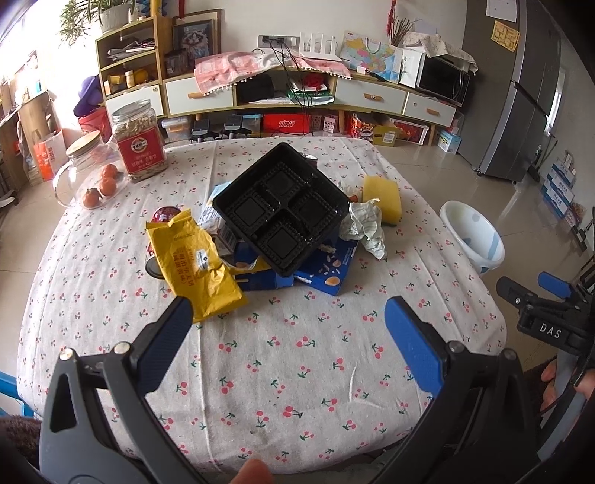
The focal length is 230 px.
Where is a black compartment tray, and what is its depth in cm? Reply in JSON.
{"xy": [281, 209], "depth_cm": 24.7}
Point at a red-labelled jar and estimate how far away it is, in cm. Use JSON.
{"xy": [140, 142], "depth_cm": 33.6}
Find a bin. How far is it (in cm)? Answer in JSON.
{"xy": [472, 235], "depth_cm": 43.8}
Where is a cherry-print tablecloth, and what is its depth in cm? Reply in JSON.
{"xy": [290, 372], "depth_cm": 19.2}
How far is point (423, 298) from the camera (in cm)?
24.9
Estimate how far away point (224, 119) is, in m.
1.138
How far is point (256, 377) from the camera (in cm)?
18.7
